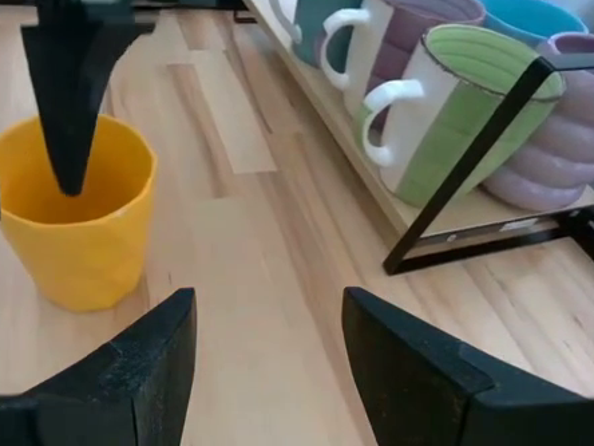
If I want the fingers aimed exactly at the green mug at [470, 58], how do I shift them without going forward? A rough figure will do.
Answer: Right by 15 cm, then up by 6 cm.
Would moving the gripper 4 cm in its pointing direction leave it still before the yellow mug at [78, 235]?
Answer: Yes.
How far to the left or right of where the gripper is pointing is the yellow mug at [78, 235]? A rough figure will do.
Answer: Left by 8 cm.
